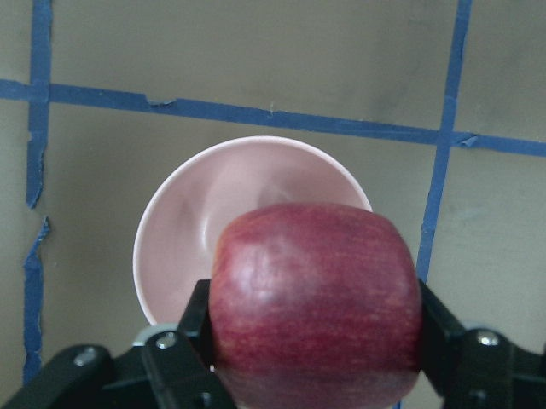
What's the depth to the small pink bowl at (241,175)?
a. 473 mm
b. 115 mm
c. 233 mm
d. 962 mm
c
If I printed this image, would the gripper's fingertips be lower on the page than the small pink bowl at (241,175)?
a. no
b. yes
b
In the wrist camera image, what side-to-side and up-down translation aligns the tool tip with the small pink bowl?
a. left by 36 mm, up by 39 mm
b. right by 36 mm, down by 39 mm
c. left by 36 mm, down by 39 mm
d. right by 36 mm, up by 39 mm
a
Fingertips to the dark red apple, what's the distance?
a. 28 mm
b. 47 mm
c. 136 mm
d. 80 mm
b
